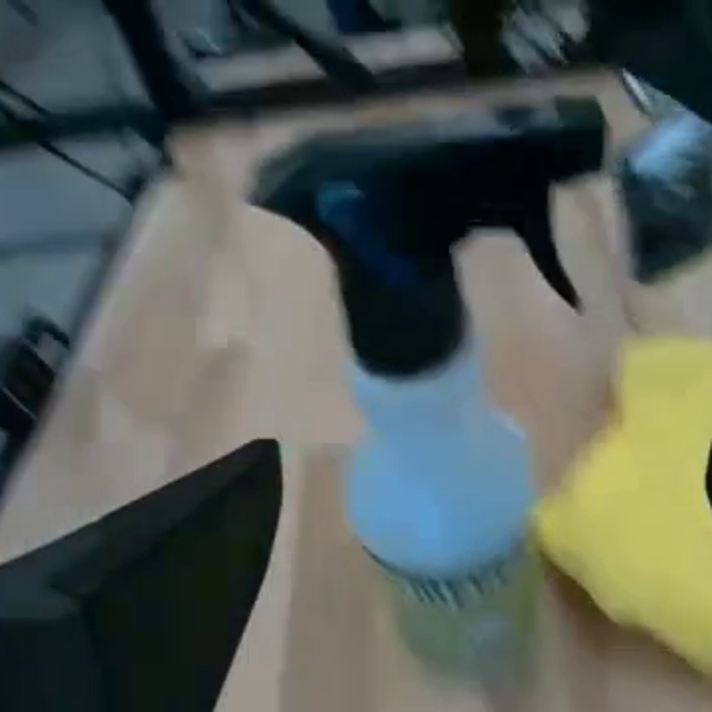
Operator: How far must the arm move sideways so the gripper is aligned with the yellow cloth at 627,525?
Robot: Close to 7.0 cm right.
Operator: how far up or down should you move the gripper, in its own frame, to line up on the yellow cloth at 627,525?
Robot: It's 11.7 cm down.
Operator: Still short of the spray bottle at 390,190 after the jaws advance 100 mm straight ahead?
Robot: No.
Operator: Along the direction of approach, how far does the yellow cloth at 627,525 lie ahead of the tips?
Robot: Approximately 14.8 cm.
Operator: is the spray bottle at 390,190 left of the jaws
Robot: Yes.
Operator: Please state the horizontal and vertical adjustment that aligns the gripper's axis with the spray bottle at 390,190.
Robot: Move the gripper 2.4 cm left and 4.0 cm up.
